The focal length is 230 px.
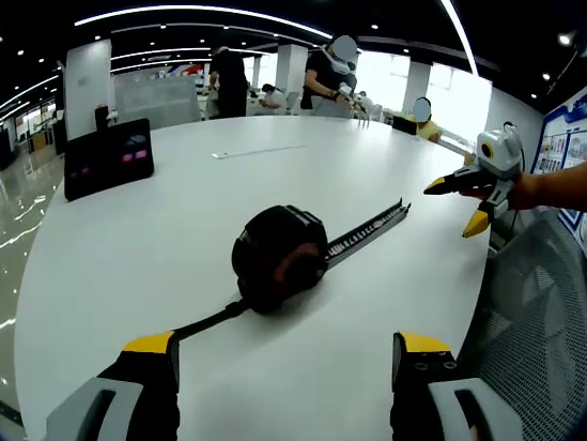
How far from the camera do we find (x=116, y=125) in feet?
1.216

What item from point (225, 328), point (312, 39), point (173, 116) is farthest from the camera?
point (312, 39)

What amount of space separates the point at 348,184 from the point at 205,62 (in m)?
6.992

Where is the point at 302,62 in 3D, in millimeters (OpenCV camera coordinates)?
(234, -4500, 5315)

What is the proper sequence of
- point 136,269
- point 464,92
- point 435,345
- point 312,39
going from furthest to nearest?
point 312,39, point 464,92, point 136,269, point 435,345

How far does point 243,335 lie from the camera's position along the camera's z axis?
0.578 ft

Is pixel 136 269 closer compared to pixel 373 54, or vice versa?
pixel 136 269

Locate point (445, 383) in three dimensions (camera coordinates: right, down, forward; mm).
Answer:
(58, 61, 54)

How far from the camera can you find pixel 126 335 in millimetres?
147

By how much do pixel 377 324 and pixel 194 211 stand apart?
0.984 ft

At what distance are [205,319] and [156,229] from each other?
0.176m

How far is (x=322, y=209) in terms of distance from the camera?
0.379m

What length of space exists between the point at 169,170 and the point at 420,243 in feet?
1.754

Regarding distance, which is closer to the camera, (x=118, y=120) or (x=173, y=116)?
(x=118, y=120)

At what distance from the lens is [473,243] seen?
34.8 cm

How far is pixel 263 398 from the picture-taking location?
13.1 cm

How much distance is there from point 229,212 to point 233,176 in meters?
0.145

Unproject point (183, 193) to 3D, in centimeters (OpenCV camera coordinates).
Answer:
(-20.0, -5.1, 37.6)

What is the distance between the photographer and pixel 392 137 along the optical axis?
1.275 m

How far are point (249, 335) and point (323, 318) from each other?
0.073 m

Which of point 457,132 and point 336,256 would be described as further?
point 457,132

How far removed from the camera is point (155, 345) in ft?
0.259

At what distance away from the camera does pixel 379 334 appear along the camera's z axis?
191 mm
